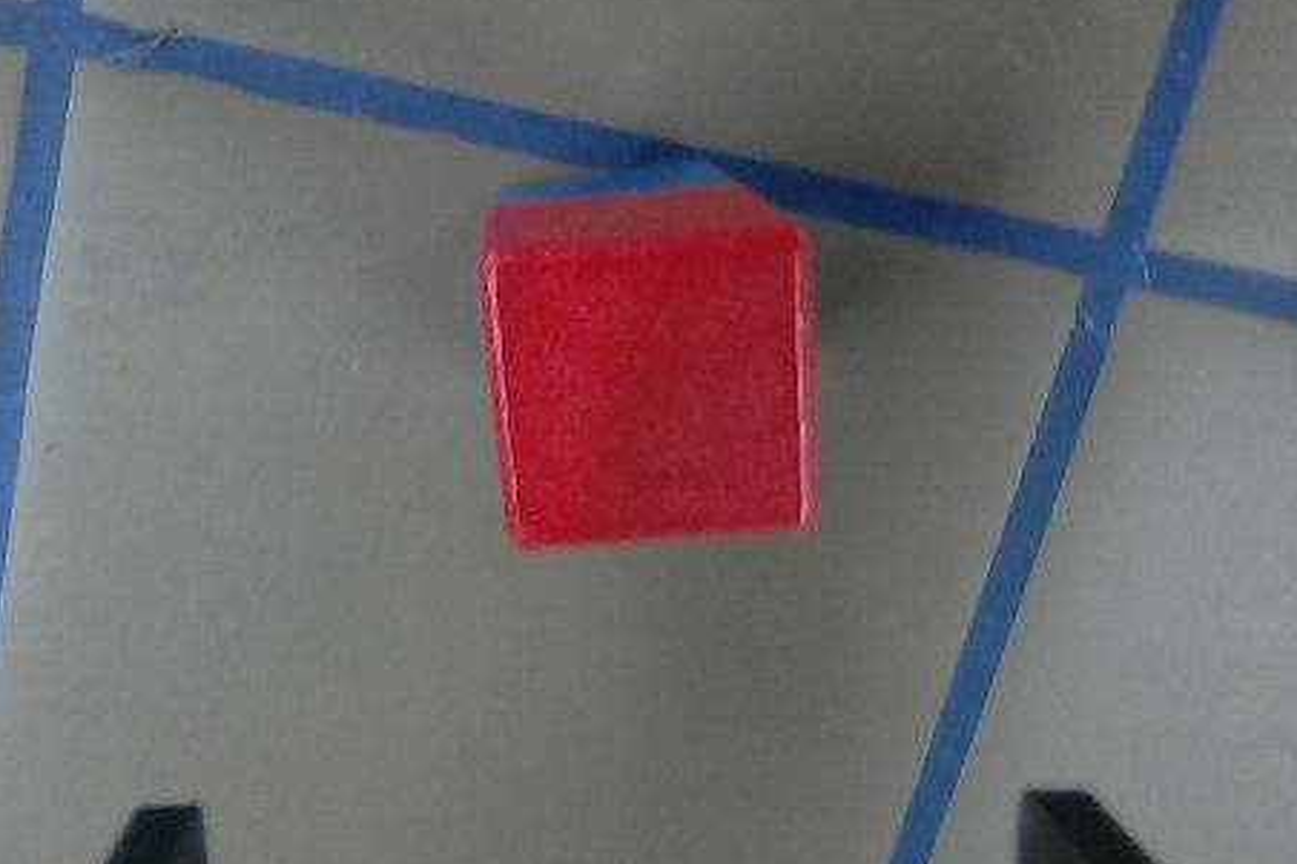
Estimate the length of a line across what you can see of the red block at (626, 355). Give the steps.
Physical size ~ 5.0 cm
Opposite edges: (484, 366), (814, 342)
Size in pixels = sqrt((814 - 484)**2 + (366 - 342)**2) = 331 px
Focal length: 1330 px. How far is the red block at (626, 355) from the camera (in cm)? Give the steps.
Depth = focal length * physical size / size in pixels = 1330 * 5.0 / 331 = 20.1 cm
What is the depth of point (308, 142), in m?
0.288
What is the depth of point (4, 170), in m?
0.290
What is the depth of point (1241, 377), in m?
0.303
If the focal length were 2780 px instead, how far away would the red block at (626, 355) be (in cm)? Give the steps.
Depth = focal length * physical size / size in pixels = 2780 * 5.0 / 331 = 42.0 cm
